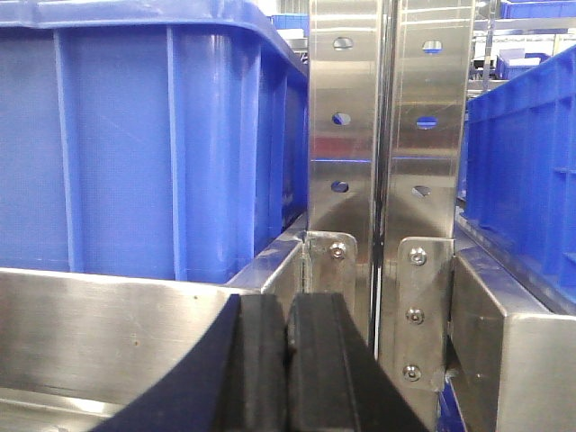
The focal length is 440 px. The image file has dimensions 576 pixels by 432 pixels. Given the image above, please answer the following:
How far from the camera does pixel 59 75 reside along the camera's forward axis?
0.249 m

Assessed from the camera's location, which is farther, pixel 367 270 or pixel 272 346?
pixel 367 270

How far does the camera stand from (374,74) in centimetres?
30.3

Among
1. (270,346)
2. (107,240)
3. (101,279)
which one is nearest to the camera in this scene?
(270,346)

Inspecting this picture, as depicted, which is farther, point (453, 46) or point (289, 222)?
point (289, 222)

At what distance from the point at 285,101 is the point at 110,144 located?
0.169 m

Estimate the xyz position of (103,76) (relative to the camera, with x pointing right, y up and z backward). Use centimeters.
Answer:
(-9.7, 6.8, -25.3)

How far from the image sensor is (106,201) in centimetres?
26.8

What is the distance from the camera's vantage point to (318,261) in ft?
1.142

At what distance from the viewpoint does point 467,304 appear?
289 mm

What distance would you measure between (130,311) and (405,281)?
0.206 m

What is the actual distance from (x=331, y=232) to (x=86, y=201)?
6.87 inches

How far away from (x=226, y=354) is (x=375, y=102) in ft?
0.844

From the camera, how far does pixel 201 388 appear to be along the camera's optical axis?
72 millimetres

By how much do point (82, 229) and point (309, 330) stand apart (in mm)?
220

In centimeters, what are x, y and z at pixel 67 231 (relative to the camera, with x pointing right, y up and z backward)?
(-12.3, -2.1, -26.6)

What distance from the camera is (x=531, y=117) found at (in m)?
0.361

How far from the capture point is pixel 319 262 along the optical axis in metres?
0.348

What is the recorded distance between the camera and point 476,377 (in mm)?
265

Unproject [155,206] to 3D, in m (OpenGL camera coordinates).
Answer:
(-0.071, -0.006, -0.263)

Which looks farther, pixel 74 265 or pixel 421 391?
pixel 421 391

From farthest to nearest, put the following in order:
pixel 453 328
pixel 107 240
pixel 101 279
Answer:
pixel 453 328, pixel 107 240, pixel 101 279

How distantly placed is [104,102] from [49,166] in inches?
2.04
